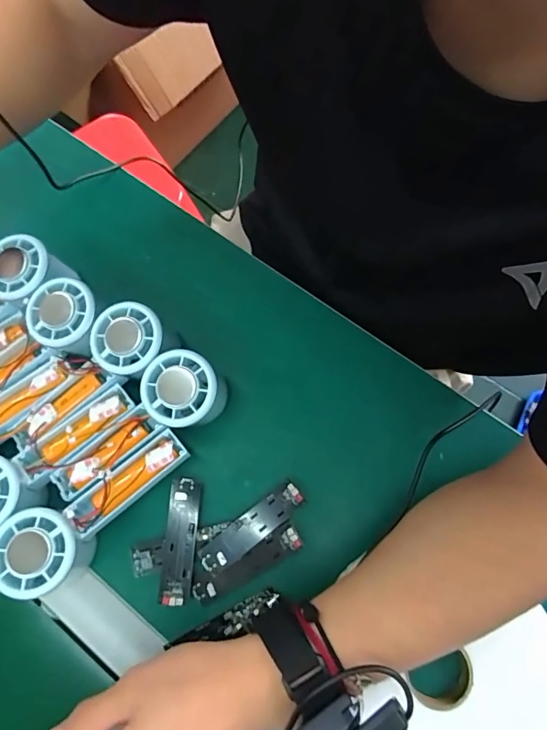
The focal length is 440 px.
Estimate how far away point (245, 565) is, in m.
0.340
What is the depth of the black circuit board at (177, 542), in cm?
35.0
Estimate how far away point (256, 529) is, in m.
0.348
